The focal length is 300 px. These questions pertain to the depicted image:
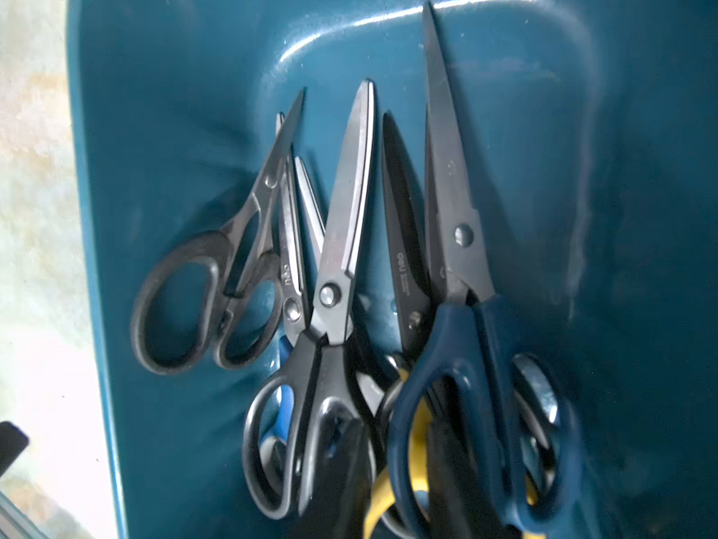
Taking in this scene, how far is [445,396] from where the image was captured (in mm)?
95

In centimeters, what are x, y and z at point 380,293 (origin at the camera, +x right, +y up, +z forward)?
(1.0, -1.0, 13.1)

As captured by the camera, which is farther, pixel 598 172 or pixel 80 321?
pixel 80 321

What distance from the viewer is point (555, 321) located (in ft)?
0.343

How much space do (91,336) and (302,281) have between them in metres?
0.198

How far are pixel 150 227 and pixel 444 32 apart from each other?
0.121 m

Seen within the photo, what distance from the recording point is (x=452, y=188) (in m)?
0.102

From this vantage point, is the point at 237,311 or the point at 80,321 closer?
the point at 237,311

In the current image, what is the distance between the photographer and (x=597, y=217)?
0.094m

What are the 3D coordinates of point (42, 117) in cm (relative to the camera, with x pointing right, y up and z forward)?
(-21.3, 9.6, 22.3)

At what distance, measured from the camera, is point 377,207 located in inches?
4.96

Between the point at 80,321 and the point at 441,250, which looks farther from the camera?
the point at 80,321

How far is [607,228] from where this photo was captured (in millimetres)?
92

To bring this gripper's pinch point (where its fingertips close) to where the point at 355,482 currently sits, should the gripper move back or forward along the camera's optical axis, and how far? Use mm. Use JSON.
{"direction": "back", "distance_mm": 23}

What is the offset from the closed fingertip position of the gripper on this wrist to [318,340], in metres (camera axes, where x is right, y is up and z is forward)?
(-0.024, 0.023, 0.026)

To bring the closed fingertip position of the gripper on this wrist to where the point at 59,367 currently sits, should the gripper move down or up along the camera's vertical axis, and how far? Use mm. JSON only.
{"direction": "down", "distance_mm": 22}

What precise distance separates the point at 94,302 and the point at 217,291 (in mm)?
35

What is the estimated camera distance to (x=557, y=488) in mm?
90

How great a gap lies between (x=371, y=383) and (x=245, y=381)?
0.204ft

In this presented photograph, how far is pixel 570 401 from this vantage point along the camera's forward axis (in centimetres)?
9.4

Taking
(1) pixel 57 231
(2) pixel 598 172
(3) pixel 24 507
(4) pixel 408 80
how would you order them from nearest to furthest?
1. (2) pixel 598 172
2. (4) pixel 408 80
3. (1) pixel 57 231
4. (3) pixel 24 507

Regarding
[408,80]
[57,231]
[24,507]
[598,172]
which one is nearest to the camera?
[598,172]

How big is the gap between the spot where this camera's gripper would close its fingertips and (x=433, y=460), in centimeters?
2.1

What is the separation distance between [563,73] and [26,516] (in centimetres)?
52.5

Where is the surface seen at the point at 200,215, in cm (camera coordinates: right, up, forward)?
(-6.1, 2.0, 12.2)

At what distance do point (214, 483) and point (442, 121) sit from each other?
0.164 meters

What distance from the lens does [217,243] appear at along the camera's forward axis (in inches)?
4.70
